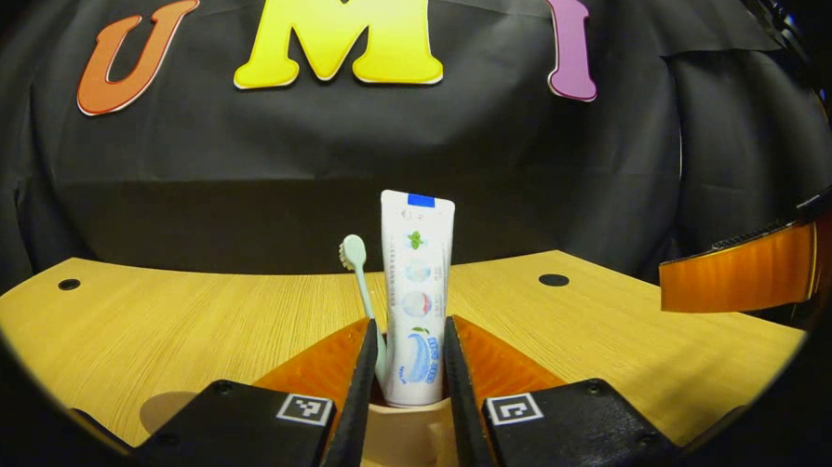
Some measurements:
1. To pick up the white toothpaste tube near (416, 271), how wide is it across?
Somewhere near 26 millimeters.
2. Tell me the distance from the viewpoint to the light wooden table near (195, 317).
Roughly 250 millimeters.
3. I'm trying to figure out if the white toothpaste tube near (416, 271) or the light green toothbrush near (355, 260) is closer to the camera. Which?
The white toothpaste tube, by the look of it.
